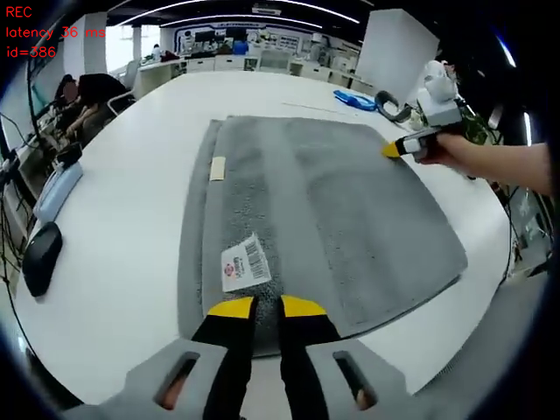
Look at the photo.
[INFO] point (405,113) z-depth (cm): 48.7
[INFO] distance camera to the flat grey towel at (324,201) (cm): 18.3
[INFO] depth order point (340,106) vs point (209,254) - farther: point (340,106)
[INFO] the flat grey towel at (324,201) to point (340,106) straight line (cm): 48.7
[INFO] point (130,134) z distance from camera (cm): 25.4
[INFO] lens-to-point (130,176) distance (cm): 18.5
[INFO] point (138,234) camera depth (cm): 14.0
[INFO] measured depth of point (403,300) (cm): 12.5
